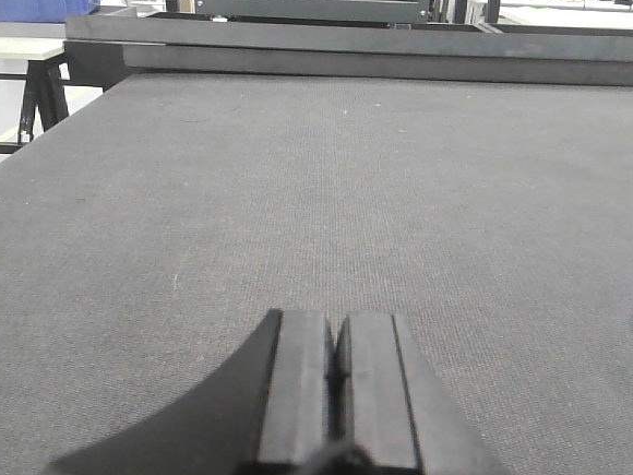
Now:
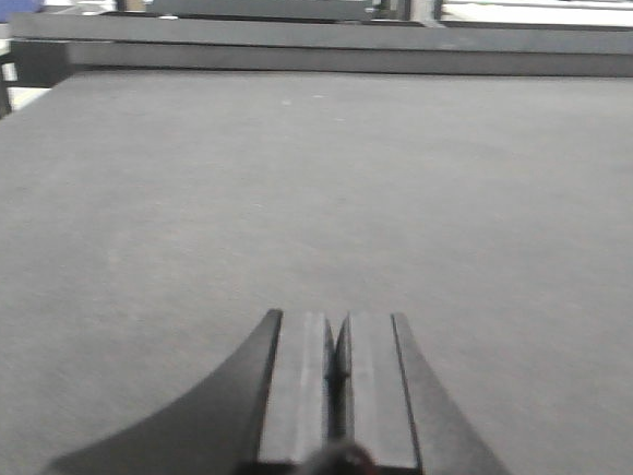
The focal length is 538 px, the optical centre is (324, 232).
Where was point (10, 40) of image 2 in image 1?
[64, 41]
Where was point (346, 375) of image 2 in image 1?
on the gripper
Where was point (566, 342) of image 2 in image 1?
out of view
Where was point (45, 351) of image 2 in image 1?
[106, 395]
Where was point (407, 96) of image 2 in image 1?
[473, 106]
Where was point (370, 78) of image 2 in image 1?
[430, 85]
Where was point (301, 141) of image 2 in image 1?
[365, 154]
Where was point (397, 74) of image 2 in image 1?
[459, 82]
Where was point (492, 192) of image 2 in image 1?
[583, 219]
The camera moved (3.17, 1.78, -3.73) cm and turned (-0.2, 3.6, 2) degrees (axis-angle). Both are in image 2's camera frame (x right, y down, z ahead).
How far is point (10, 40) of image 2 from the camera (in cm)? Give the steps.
Same point in image 1: (64, 41)
Lens distortion: small
With the camera's turn undone = (64, 41) rotated by (0.2, -3.6, -2) degrees = (14, 43)
Shift in x = 14 - 10 = 4 px, too small to triangulate
Depth by eye ≈ 92.6 cm
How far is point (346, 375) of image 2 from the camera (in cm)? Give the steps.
Same point in image 1: it moves with the camera, so can't triangulate
Depth by eye ≈ 9.8 cm
